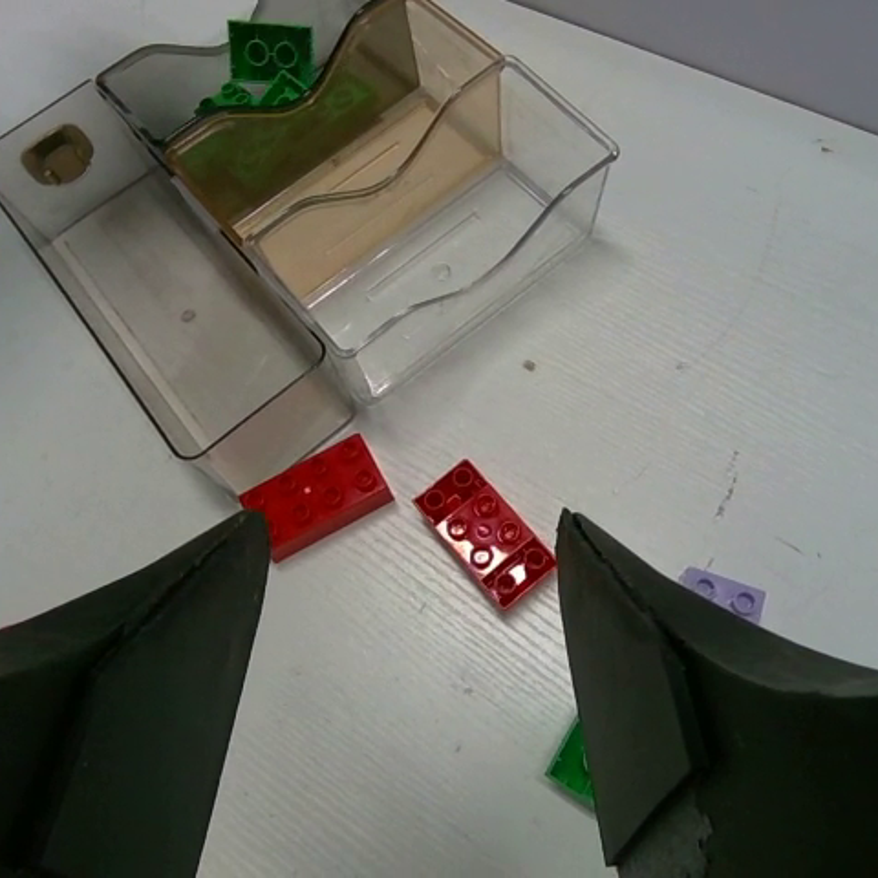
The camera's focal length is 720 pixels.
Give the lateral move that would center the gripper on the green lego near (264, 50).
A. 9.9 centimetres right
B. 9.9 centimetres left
B
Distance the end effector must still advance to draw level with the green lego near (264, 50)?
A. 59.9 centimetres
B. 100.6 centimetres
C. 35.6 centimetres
C
